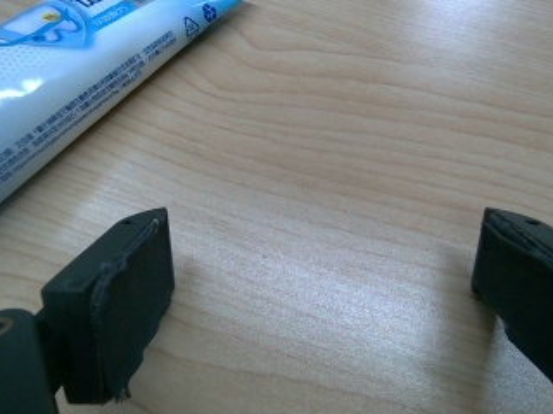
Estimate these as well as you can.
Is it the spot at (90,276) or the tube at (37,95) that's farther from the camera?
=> tube at (37,95)
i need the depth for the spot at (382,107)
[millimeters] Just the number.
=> 132
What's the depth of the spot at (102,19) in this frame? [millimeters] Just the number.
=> 124
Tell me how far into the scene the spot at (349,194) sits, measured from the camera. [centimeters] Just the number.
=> 11.6
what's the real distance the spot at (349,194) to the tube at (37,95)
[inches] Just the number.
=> 3.8
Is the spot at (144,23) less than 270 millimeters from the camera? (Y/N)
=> Y
